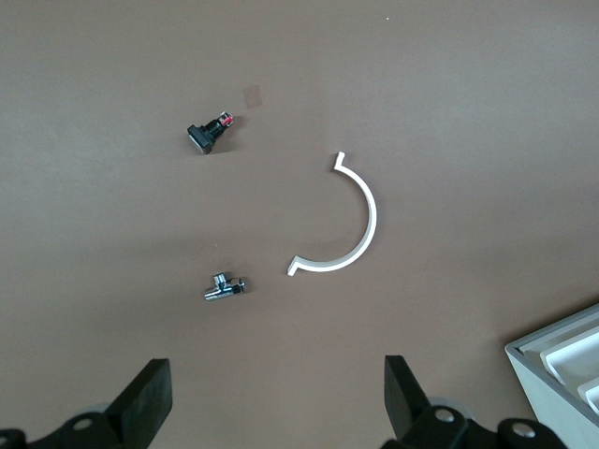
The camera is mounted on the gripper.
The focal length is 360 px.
Estimate the left/right move needed to align the gripper with the small metal fitting at pixel (226, 287). No need to be exact. Don't use digits.
Eleven centimetres left
how much further does the gripper need to advance to be level with the small metal fitting at pixel (226, 287)
No need to be exact. Don't use digits.
Thirty-eight centimetres
